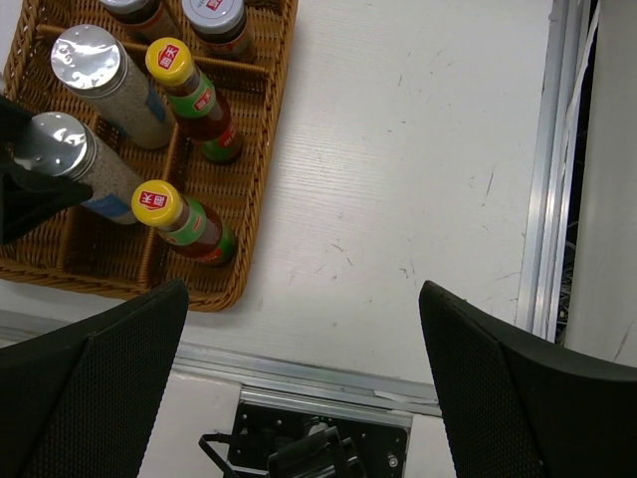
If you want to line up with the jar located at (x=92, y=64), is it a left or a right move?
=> left
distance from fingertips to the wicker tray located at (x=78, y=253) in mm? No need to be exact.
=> 376
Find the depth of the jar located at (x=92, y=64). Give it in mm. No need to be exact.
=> 322
